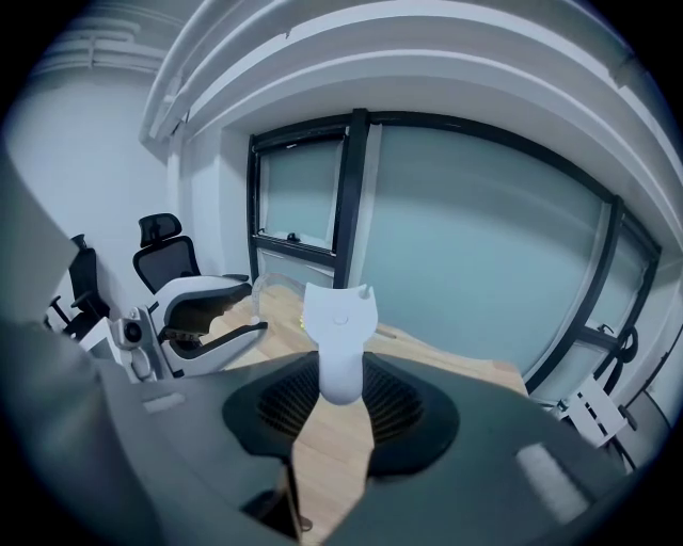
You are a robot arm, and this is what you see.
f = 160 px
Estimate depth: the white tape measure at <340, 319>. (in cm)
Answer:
About 11.2 cm.
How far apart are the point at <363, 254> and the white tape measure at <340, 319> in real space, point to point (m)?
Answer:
About 0.909 m.
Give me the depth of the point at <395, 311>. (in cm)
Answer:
About 101.7 cm.
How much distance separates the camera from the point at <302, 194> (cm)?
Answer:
About 103.9 cm.
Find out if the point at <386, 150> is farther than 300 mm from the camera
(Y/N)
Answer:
Y.
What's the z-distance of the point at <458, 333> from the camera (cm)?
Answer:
About 85.6 cm.
